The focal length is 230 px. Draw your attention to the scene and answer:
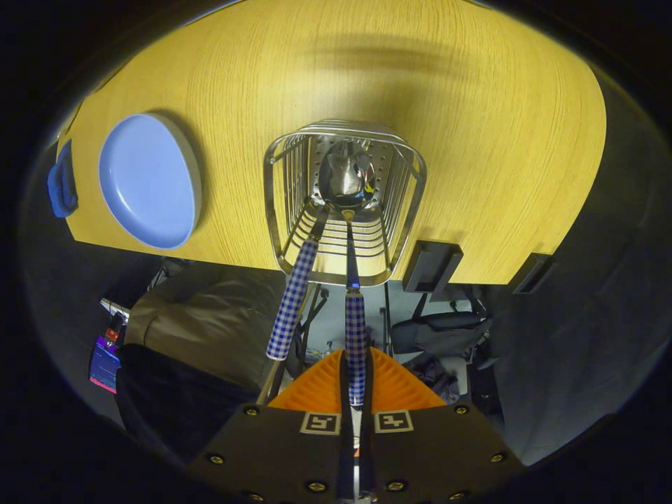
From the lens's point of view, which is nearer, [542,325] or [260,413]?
[260,413]

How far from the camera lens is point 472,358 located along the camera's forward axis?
87.4 centimetres

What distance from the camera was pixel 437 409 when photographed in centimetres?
5.9

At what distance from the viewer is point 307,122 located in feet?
0.550

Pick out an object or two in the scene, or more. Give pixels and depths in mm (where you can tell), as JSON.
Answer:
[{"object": "table", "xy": [500, 141], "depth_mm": 145}, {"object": "blue plate", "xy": [147, 181]}, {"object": "wire cutlery holder", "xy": [386, 207]}, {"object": "spoon", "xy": [353, 280]}, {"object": "fork", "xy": [294, 301]}]

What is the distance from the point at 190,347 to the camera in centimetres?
29.3

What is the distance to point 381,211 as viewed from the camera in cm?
21.5

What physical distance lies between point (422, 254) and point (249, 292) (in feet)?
1.213

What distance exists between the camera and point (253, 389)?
0.309 m

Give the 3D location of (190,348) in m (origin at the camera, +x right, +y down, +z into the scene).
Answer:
(-0.248, 0.178, 0.291)

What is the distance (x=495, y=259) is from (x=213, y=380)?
1.501ft

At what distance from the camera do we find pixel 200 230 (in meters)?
0.265

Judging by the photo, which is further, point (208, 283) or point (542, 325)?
point (542, 325)

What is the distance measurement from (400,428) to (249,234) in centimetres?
26.0

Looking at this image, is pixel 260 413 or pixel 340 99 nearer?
pixel 260 413

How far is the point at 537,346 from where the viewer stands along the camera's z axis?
55.1 centimetres

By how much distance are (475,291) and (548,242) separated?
888 millimetres

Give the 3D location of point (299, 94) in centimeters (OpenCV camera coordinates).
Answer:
(-3.5, -15.3, 14.9)
